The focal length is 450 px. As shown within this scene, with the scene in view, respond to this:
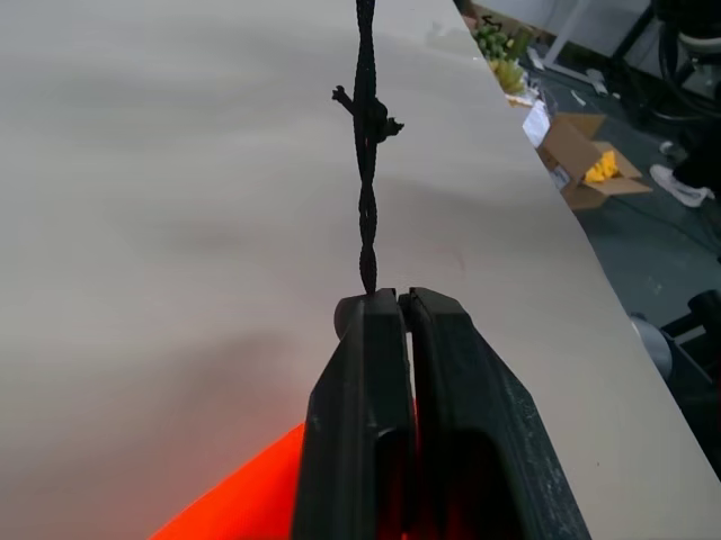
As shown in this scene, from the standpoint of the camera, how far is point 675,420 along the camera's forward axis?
19.9 centimetres

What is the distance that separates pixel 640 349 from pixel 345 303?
19.6 cm

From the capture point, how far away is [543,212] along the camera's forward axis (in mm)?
272

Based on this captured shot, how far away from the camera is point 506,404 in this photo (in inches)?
2.56

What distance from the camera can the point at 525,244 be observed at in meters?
0.244

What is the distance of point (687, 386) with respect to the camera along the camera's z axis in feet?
1.178

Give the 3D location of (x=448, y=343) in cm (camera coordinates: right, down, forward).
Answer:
(1.5, 1.2, 7.4)

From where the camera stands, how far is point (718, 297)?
1.339 ft

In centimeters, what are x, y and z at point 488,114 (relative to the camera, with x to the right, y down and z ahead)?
(9.7, -12.1, 33.7)

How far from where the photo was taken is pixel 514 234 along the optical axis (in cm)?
24.7

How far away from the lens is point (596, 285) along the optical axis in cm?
24.2

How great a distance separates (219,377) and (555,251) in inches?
7.63

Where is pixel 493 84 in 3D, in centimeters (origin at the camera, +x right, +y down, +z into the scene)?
(11.3, -15.9, 37.5)

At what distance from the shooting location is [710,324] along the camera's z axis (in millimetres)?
400
